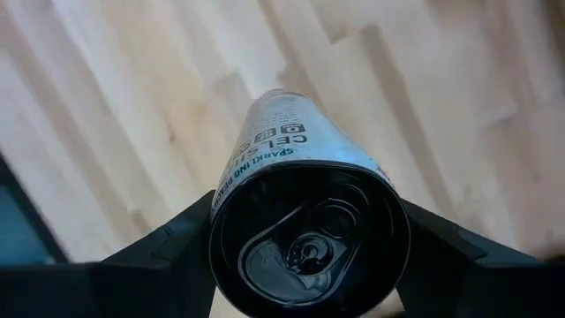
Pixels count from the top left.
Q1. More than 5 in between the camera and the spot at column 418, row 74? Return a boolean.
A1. true

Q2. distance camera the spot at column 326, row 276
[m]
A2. Approximately 0.080 m.

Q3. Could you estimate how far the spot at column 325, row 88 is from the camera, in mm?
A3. Roughly 266 mm.

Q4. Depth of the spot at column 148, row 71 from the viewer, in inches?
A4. About 10.9 in from the camera.

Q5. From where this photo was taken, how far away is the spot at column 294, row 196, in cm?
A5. I'd say 7.6 cm.

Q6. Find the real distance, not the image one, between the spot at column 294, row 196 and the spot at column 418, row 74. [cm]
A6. Just about 23.3 cm.

